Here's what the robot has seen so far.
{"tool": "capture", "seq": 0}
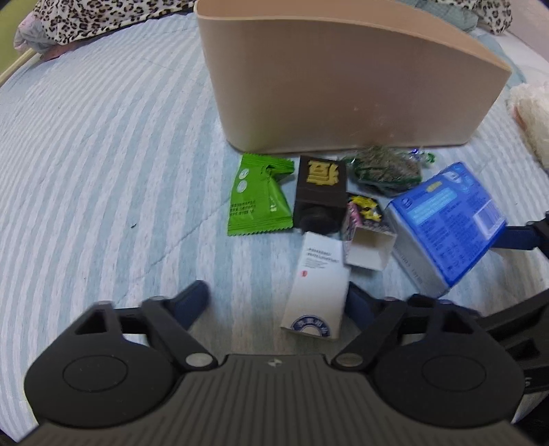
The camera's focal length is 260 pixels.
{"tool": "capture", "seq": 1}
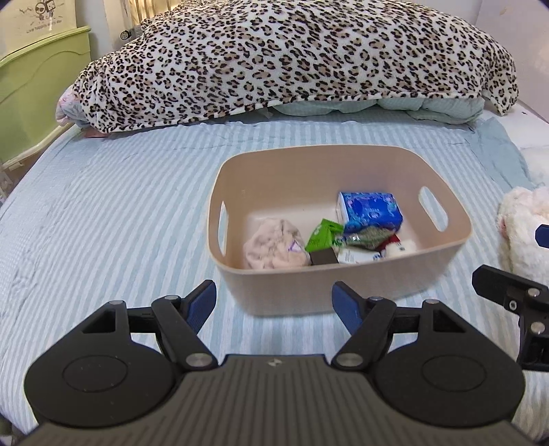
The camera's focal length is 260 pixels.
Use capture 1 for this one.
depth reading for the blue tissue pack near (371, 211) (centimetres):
36.8
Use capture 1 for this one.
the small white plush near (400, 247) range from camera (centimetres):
30.6
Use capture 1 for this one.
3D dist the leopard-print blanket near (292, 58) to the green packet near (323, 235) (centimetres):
43.5
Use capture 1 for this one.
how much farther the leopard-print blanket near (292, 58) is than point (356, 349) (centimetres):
45.1
